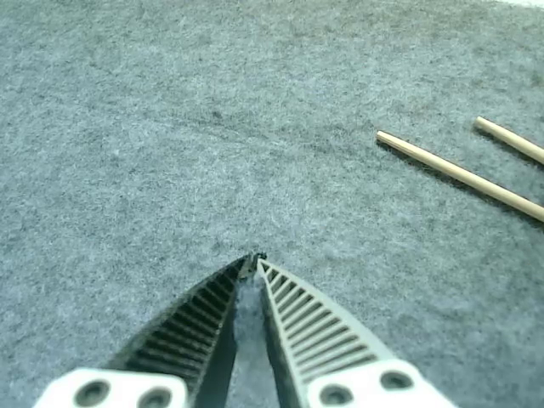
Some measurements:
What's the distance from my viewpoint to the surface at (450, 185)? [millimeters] 184 millimeters
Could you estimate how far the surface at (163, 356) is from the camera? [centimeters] 8.5 centimeters
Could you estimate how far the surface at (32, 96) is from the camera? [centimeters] 24.8 centimeters
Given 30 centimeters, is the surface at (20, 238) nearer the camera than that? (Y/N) Y
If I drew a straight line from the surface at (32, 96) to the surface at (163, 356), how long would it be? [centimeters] 23.2 centimeters
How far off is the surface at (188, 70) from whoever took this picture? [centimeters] 24.1 centimeters
